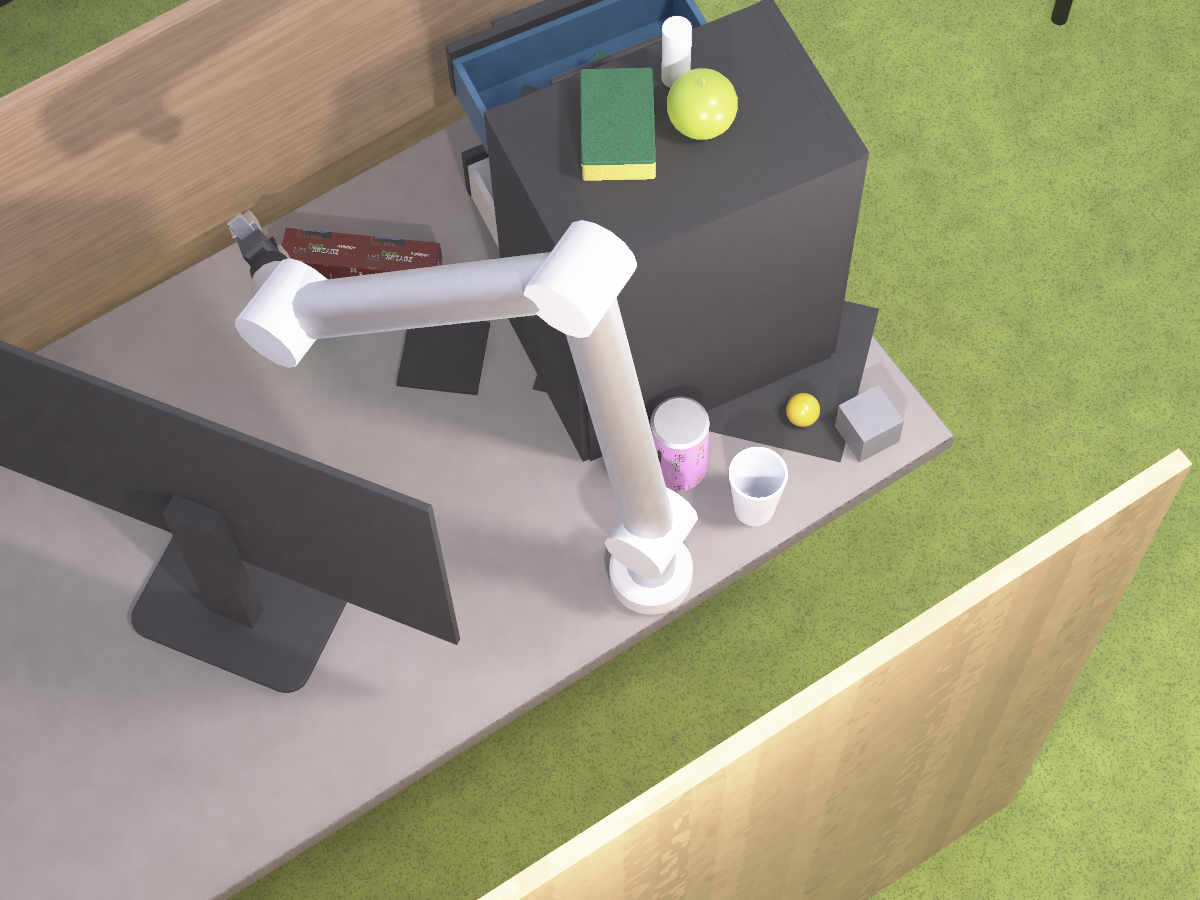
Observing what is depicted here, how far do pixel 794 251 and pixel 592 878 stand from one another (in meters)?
0.715

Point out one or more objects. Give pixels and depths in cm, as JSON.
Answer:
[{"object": "box", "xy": [358, 253], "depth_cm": 264.7}, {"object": "tile", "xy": [444, 357], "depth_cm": 261.8}]

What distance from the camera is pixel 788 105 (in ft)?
7.399

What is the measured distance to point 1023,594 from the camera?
213.0 centimetres

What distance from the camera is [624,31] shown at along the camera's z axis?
2542mm

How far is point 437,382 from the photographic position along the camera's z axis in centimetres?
260.4

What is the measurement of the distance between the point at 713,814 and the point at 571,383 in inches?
21.47

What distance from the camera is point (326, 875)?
3101 mm

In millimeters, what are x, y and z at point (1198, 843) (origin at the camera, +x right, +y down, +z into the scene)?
(848, 558, 3099)

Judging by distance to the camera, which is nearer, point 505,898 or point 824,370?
point 505,898

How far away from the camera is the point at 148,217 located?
8.721 ft

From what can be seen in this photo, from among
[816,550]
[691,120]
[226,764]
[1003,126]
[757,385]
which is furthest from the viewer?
[1003,126]

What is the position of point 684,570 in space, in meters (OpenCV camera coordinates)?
(0.095, 0.136, 2.462)

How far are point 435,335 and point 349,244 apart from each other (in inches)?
6.11

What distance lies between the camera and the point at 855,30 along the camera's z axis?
3.716m

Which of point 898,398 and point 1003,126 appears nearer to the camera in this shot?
point 898,398

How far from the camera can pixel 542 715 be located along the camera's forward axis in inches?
125.90

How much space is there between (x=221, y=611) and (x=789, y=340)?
2.352 feet
